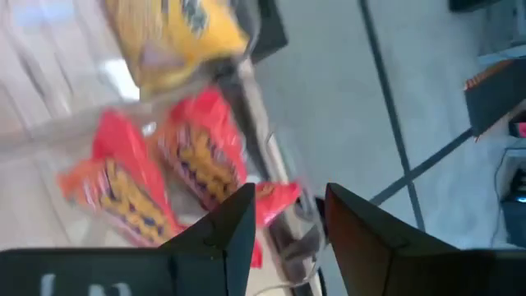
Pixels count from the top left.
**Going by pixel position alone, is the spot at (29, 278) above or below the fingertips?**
Below.

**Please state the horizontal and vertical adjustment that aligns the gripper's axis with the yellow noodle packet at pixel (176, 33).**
Left 3 inches / up 3 inches.

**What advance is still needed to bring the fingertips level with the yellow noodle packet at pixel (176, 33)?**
4 inches.

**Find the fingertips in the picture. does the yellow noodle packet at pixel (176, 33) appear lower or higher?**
Higher.

